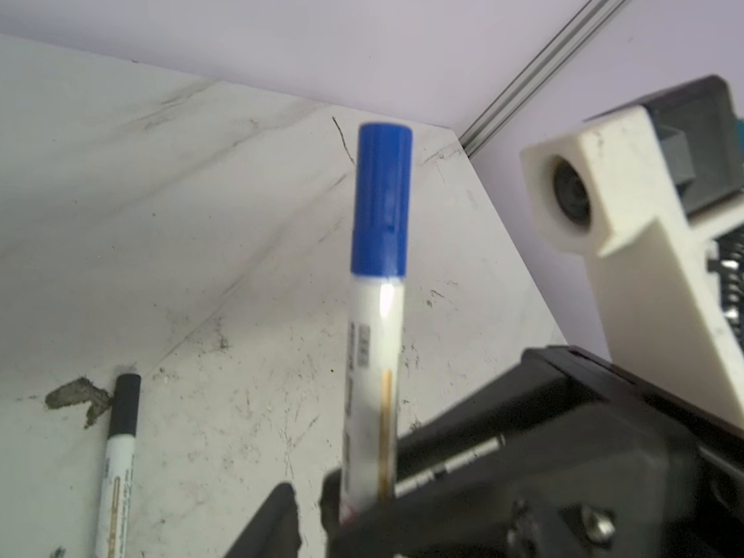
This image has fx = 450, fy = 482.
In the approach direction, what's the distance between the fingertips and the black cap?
14 cm forward.
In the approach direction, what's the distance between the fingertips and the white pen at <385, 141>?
4 cm forward.
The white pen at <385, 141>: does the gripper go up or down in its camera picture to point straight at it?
Looks like up.
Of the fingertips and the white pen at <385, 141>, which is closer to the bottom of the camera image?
The fingertips are nearer the bottom of the camera image than the white pen at <385, 141>.
